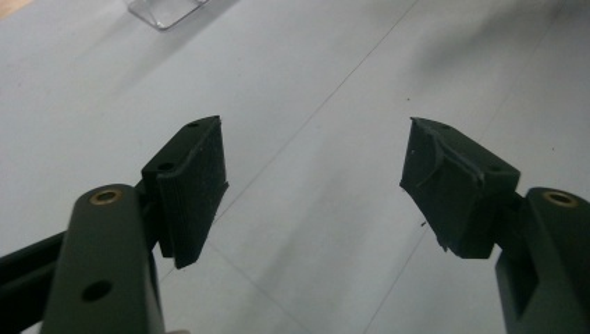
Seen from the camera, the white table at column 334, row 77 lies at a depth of 8.1in.
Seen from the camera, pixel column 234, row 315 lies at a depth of 5.6in.
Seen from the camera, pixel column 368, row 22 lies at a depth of 9.0in.
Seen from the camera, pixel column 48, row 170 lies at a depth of 7.7in.
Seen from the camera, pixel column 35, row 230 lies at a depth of 6.9in.
